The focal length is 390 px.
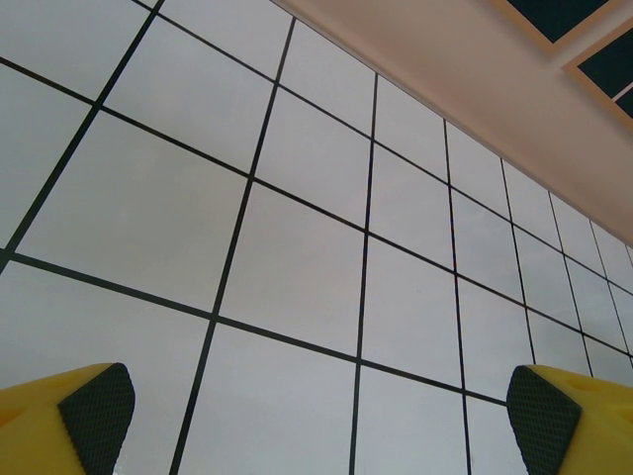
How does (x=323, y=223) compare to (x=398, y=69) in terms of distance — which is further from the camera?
(x=398, y=69)

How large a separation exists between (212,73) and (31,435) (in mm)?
272

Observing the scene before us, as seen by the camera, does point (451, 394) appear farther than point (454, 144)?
No

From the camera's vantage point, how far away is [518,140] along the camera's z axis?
50.2 cm

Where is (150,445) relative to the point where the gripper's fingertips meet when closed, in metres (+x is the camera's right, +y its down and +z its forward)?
(-0.076, 0.059, 0.082)

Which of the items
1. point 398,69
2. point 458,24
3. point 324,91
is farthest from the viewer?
point 398,69

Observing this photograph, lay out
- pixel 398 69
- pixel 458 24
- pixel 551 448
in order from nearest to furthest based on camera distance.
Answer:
1. pixel 551 448
2. pixel 458 24
3. pixel 398 69

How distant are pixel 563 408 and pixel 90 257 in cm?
20.1

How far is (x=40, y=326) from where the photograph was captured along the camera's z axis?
172mm

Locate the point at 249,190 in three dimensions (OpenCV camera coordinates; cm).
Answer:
(-4.3, -3.3, 26.2)

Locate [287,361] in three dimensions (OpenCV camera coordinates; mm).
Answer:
(-16, 71, 228)

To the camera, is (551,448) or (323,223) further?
(323,223)

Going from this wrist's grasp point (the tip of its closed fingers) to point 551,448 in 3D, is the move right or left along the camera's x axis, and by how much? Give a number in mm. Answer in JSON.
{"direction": "right", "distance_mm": 46}

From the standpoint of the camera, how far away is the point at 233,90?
291mm

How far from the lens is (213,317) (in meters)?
0.215

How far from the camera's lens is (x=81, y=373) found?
3.31 inches

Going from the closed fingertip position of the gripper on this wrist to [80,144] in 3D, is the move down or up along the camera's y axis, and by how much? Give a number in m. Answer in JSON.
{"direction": "up", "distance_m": 0.086}

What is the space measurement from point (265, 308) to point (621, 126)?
0.499m

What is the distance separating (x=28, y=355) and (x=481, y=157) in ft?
1.496

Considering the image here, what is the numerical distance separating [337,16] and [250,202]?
0.834 ft

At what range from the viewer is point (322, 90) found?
34.8 centimetres

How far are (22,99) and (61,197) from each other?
0.060 meters

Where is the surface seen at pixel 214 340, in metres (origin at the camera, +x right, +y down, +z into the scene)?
(-0.054, 0.054, 0.210)

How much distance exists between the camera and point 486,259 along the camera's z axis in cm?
38.0

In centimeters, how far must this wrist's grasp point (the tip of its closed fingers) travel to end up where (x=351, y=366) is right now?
16.5

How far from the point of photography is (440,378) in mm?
287

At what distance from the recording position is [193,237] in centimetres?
22.7
